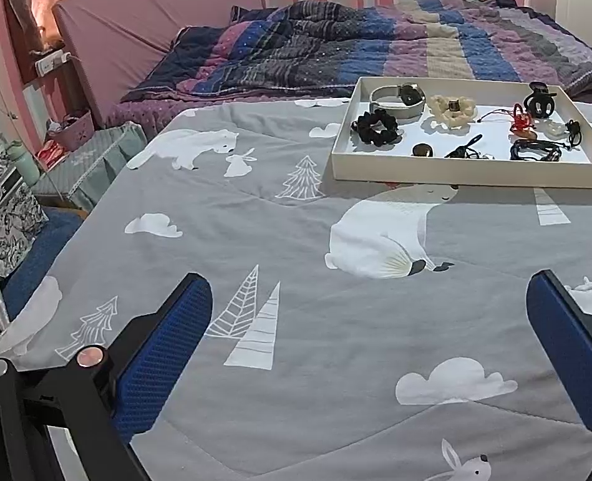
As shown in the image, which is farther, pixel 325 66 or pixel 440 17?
pixel 440 17

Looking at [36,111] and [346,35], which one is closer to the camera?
[36,111]

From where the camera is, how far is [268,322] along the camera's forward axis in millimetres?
295

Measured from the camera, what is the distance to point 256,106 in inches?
23.35

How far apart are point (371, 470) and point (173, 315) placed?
173mm

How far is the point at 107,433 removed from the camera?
5.7 centimetres

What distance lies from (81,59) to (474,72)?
150.3 centimetres

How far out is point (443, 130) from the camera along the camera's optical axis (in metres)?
0.46

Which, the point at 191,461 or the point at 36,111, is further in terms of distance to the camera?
the point at 36,111

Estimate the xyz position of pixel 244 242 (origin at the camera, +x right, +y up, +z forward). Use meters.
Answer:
(-0.048, -0.003, 0.364)

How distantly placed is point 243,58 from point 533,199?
1.53 meters

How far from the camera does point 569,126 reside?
40.1 cm

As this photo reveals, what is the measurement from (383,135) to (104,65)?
4.691 ft

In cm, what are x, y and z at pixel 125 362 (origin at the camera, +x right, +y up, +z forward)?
(-3.9, -2.8, 7.8)

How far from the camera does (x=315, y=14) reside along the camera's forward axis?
1746 millimetres

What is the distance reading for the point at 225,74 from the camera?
56.67 inches

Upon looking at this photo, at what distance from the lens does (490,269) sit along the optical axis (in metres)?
0.29
